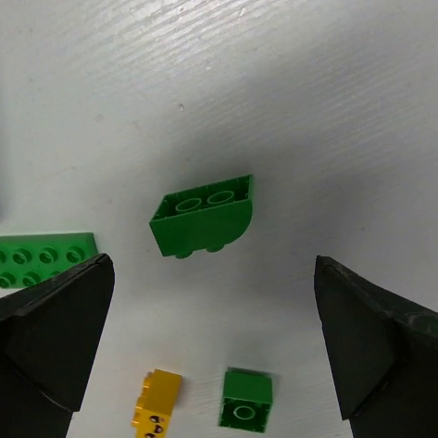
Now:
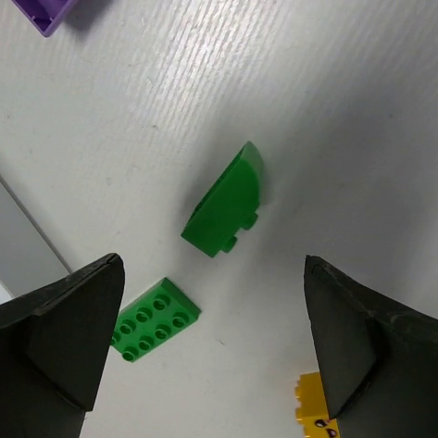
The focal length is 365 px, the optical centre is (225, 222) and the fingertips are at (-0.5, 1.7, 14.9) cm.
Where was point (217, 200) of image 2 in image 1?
[204, 218]
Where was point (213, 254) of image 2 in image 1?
[166, 254]
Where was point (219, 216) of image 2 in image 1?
[196, 232]
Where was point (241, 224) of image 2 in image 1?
[207, 247]
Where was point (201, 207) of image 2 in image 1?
[182, 214]
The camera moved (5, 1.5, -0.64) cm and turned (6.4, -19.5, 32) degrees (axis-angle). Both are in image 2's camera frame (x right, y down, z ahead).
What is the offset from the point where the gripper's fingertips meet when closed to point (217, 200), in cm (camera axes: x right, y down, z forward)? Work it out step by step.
In image 1: (204, 218)
Lens distortion: small
Corrected for the turn = (204, 218) rotated by (-6.4, 19.5, -32) degrees = (337, 235)
Parallax in x = 337 - 217 = 120 px
Pixels from centre = 337 - 225 = 112 px
Depth = (focal length * move right - pixels from centre * move ahead) / parallax = (365 * 5 - 112 * (-0.64)) / 120 = (1825 - (-71.68)) / 120 = 1896.68 / 120 = 15.8 cm
Right of the camera = (x - centre x) * depth / focal length = (217 - 225) * 15.8 / 365 = -0.3 cm
Down from the camera = (y - centre y) * depth / focal length = (200 - 222) * 15.8 / 365 = -1.0 cm
From the fingertips = (right, down, depth) - fingertips = (-0.3, -1.0, 15.8) - (-0.5, 1.7, 14.9) = (0.2, -2.7, 0.9) cm
Would closing now pinch that exact spot? no
